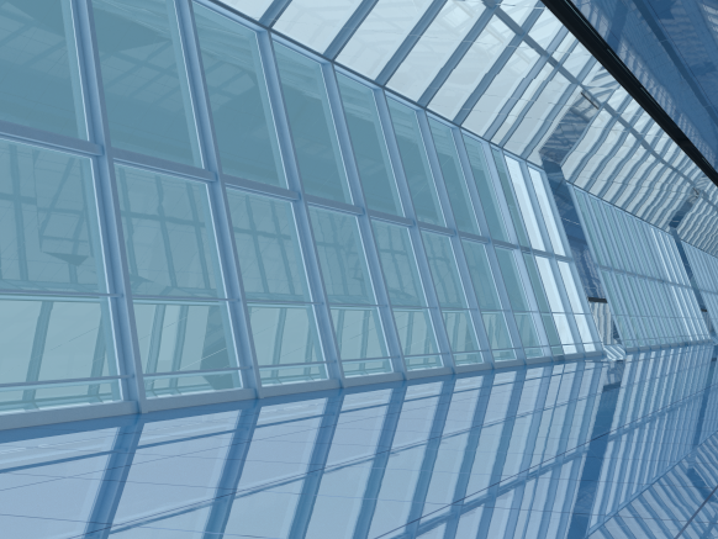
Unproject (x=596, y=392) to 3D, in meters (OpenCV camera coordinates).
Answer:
(2.68, 1.32, 12.59)

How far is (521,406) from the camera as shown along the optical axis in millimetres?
10563

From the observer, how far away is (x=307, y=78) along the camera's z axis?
4023 cm

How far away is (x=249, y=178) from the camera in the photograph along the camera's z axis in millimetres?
39440

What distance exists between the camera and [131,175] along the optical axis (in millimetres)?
43239

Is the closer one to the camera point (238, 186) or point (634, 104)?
point (238, 186)

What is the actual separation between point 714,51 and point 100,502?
926cm

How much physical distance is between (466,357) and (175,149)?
1466 centimetres

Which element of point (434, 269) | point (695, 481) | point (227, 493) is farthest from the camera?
point (434, 269)

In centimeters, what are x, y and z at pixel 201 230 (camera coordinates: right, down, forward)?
(-577, -151, 4018)

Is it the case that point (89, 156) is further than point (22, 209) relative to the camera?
No

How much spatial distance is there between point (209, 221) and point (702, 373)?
2522cm

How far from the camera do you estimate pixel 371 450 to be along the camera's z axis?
7.00 metres

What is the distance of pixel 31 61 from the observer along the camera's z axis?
4752 centimetres

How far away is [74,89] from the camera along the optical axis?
46.0 m

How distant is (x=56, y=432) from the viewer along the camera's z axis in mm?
8062

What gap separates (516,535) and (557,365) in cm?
1621

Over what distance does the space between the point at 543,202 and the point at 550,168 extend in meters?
1.12

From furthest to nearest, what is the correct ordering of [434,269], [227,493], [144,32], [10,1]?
[10,1]
[144,32]
[434,269]
[227,493]

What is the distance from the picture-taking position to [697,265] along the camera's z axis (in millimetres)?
53995

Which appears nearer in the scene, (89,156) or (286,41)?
(89,156)

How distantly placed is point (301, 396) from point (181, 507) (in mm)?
6836

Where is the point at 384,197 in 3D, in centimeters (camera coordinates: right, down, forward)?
(85, -239, 3669)
